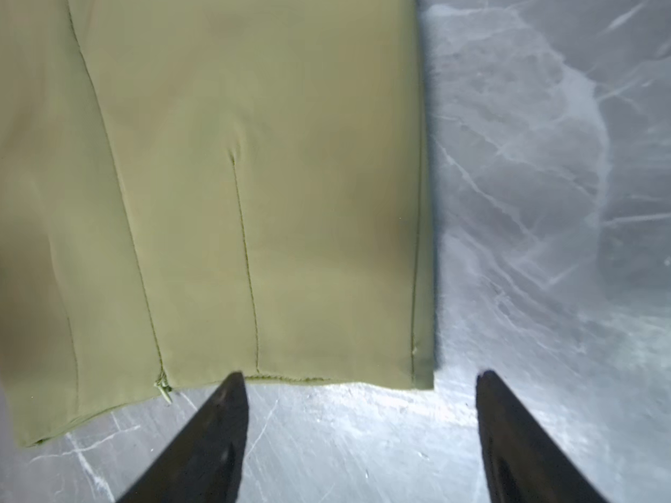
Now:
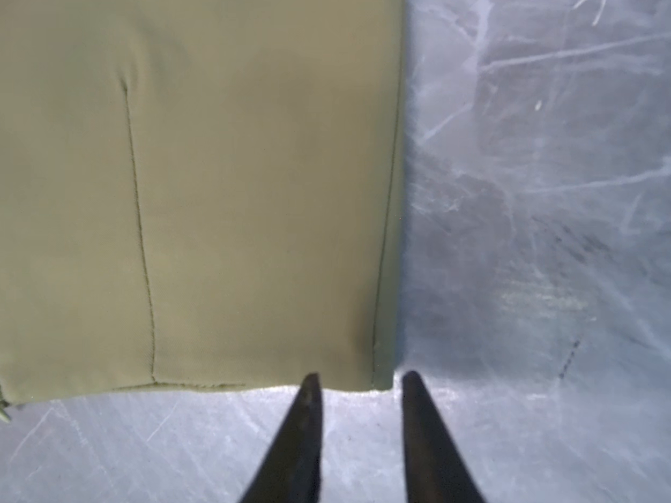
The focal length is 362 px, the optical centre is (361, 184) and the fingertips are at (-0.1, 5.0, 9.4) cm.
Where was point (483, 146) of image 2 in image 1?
[609, 295]
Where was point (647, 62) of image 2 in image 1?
out of view
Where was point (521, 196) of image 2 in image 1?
[654, 347]
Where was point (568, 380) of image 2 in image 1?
out of view
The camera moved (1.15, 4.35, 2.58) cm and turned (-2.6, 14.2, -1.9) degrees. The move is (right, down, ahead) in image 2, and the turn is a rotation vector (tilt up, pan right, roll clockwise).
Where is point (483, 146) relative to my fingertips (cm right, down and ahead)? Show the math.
In image 1: (609, 295)
Lens distortion: small
With the camera's turn undone = (609, 295) rotated by (2.6, -14.2, 1.9) degrees = (489, 271)
Disparity in y = 271 − 146 = 125 px
Pixels from centre = 271 − 184 = 87 px
Depth = (focal length × move down − pixels from centre × move ahead) / disparity = (362 × 4.35 − 87 × 2.58) / 125 = (1574.7 − 224.46) / 125 = 1350.24 / 125 = 10.8 cm
Right of the camera = (x − centre x) × depth / focal length = (483 − 361) × 10.8 / 362 = 3.6 cm
Down from the camera = (y − centre y) × depth / focal length = (146 − 184) × 10.8 / 362 = -1.1 cm
Offset = (right, down, depth) − fingertips = (3.6, -1.1, 10.8) − (-0.1, 5.0, 9.4) = (3.7, -6.1, 1.4) cm
Would the fingertips close on that exact spot? no
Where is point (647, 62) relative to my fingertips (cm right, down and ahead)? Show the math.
In image 1: out of view, so can't triangulate
Depth ≈ 10.8 cm
Right of the camera ≈ 8.6 cm
Down from the camera ≈ -3.4 cm
Offset = (right, down, depth) − fingertips = (8.6, -3.4, 10.8) − (-0.1, 5.0, 9.4) = (8.7, -8.4, 1.4) cm
Would the fingertips close on that exact spot? no
